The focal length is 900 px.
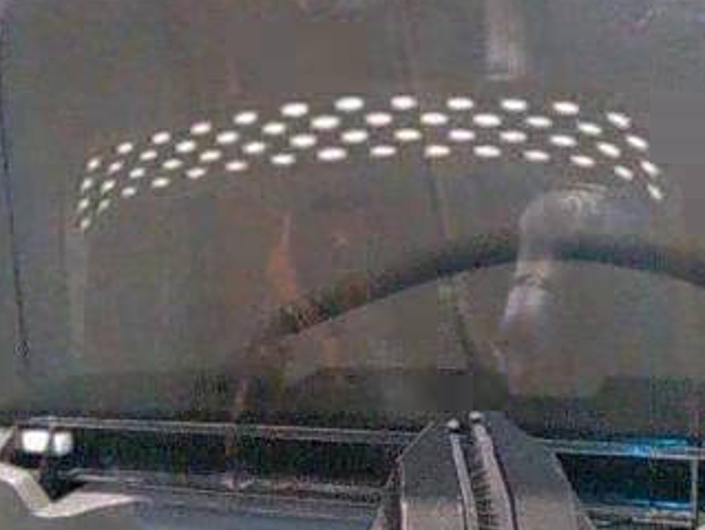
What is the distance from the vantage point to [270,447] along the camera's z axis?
1.244 feet

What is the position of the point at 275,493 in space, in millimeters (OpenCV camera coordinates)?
(-33, 97, 372)

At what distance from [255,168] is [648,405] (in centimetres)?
18.3

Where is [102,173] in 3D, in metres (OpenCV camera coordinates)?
(-0.110, -0.040, 0.398)

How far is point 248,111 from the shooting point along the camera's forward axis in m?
0.370

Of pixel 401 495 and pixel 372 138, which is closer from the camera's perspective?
pixel 401 495

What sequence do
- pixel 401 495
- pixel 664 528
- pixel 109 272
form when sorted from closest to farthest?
pixel 401 495 < pixel 664 528 < pixel 109 272

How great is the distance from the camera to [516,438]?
0.094m

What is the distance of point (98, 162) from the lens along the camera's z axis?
15.68 inches

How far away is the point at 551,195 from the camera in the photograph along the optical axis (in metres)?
0.330

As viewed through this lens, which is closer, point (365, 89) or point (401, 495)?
point (401, 495)

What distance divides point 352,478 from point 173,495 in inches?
3.25

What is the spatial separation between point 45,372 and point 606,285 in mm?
263

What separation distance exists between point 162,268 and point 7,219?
0.082 meters

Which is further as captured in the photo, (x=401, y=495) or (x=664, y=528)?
(x=664, y=528)

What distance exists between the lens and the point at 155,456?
397 millimetres

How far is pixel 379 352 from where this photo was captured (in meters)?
0.371

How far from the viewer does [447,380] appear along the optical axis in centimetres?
36.2

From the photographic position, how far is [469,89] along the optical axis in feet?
1.095

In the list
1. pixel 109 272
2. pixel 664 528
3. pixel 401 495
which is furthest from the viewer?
pixel 109 272

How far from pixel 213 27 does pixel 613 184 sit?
17.2 cm

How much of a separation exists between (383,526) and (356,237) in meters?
0.281

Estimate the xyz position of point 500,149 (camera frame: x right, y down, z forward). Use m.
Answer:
(0.055, -0.043, 0.334)
